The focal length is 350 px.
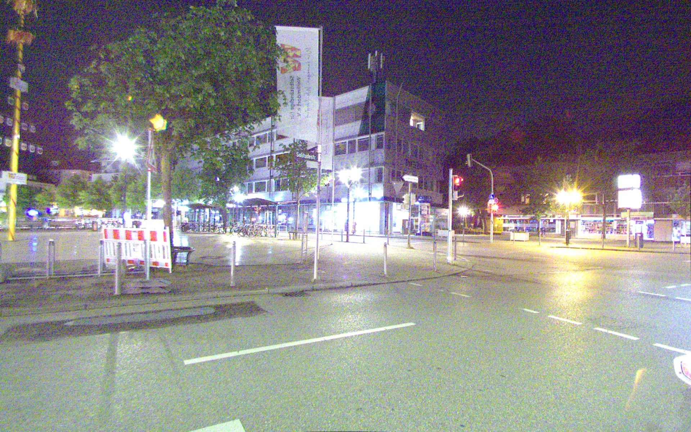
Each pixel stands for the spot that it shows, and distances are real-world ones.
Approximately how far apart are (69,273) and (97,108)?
11.8ft

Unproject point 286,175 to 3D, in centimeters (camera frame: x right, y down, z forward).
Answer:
(-417, -285, 2411)

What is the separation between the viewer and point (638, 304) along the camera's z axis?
6.58m

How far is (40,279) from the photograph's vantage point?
7.34m

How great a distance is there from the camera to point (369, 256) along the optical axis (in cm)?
1344

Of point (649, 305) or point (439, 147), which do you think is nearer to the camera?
point (649, 305)

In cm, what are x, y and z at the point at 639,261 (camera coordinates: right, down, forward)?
(1199, 171, 1460)

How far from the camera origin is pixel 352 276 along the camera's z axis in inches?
351

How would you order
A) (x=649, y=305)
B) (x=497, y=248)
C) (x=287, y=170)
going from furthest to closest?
(x=287, y=170) → (x=497, y=248) → (x=649, y=305)

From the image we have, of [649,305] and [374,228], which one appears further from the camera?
[374,228]

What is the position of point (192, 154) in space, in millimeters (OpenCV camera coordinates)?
(-4426, -1756, 10090)

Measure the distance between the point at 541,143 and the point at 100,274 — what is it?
73.5 m

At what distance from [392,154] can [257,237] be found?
2166 centimetres

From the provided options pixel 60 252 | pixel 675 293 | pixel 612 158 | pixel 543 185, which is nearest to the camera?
pixel 675 293

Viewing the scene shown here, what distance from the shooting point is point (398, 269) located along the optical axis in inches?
416

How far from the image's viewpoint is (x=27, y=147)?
1923 centimetres

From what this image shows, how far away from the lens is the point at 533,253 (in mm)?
17046

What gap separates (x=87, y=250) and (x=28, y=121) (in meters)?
11.8

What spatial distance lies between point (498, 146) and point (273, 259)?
7095 centimetres

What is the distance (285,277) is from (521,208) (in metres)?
42.4

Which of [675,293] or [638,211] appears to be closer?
[675,293]

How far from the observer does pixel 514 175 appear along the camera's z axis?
48436 millimetres

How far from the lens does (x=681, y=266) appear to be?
1279cm
